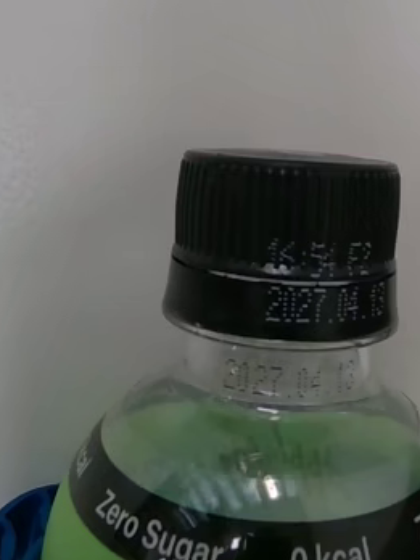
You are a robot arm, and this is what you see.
From the camera, how far is point (55, 374)?
About 12.0 cm from the camera.

Along the viewing direction, how far away is point (131, 84)?
It's about 11.1 cm away.

What's the z-distance of point (63, 440) from the camera?
It's roughly 12.5 cm from the lens.

Camera-to-point (134, 145) range?
Maybe 11.4 cm.

the depth at point (284, 121)?
11.9 cm from the camera.

